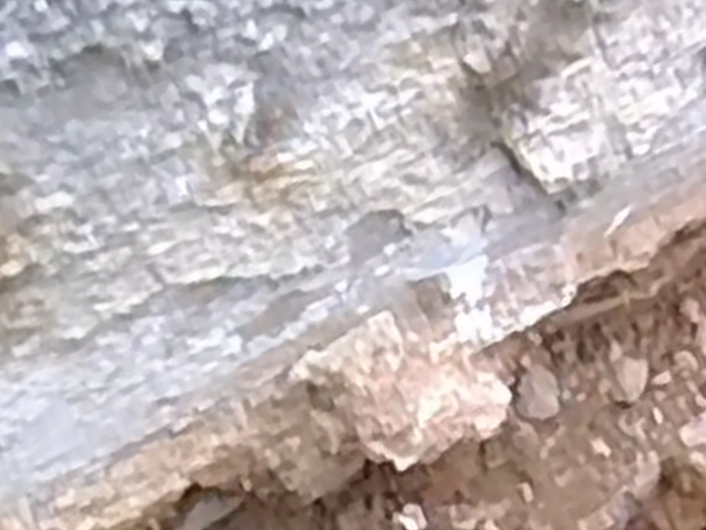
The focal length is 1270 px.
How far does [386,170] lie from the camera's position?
0.488 m

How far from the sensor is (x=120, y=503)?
1.671 feet

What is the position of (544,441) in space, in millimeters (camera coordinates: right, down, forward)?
(105, 98, 696)

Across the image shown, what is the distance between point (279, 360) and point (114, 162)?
13.9cm

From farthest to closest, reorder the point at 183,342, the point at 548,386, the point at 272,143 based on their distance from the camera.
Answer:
the point at 548,386
the point at 183,342
the point at 272,143

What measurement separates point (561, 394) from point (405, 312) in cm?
18.2

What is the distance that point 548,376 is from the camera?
2.289ft

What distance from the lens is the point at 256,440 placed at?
53.4cm

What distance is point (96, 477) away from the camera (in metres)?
0.504

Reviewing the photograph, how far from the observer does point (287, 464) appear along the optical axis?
1.762 feet

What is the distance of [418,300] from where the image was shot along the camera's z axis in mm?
553

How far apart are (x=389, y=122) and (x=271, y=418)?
0.140m

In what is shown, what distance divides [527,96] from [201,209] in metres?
0.135

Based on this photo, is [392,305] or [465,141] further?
[392,305]

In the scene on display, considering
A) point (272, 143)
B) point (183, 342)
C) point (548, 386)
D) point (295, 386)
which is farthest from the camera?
point (548, 386)

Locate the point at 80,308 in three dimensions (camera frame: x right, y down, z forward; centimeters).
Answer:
(-8.8, 1.4, 44.7)

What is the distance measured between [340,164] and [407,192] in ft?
0.140

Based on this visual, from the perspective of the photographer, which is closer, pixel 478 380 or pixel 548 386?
pixel 478 380

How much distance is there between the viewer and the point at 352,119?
456 mm

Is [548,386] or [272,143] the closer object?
[272,143]

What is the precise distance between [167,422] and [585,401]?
0.937ft

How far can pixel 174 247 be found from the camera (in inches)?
17.82

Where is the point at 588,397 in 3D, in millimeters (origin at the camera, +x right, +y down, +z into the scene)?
(133, 76, 715)
